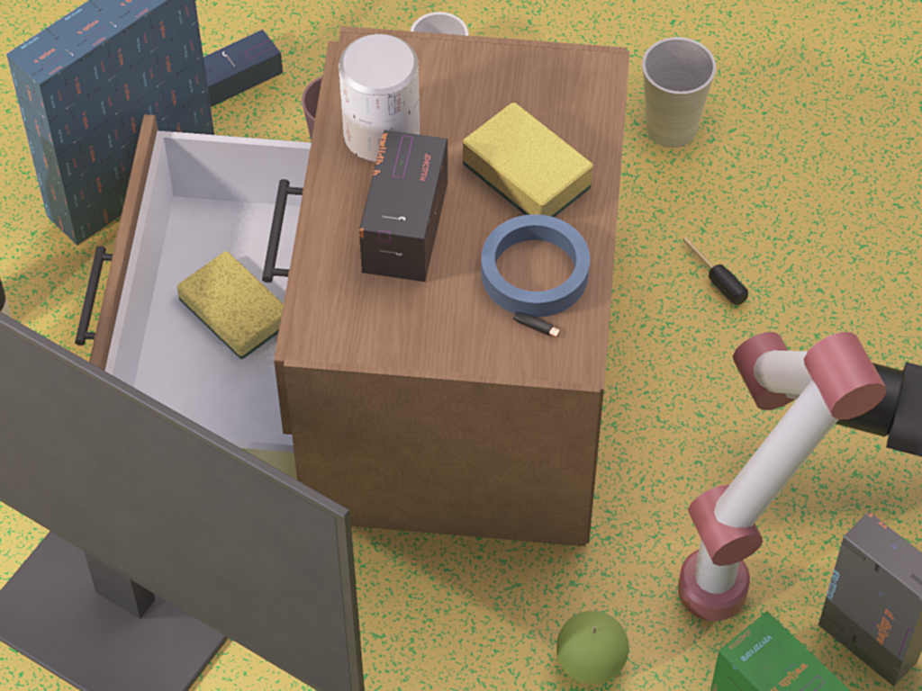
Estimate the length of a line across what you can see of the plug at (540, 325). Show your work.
Actual size ≈ 4.4 cm
Edges: (514, 315), (558, 333)
Size in the image = √((558 − 514)² + (333 − 315)²) = 48 px
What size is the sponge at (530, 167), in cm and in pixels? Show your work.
Actual size ≈ 11.4 cm
Edges: (480, 127), (573, 201)
Size in the image = √((573 − 480)² + (201 − 127)²) = 119 px
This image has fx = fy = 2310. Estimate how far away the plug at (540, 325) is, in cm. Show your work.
Depth = focal length × actual size ÷ size in the image = 2310 × 4.4 ÷ 48 = 211.8 cm
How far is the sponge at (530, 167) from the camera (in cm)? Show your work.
Depth = focal length × actual size ÷ size in the image = 2310 × 11.4 ÷ 119 = 221.3 cm
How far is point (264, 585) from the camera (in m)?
1.990
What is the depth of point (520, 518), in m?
2.299
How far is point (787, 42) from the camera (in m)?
2.701
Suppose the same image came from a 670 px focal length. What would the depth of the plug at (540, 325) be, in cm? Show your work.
Depth = focal length × actual size ÷ size in the image = 670 × 4.4 ÷ 48 = 61.4 cm
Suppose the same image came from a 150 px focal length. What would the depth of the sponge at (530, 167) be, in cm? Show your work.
Depth = focal length × actual size ÷ size in the image = 150 × 11.4 ÷ 119 = 14.4 cm
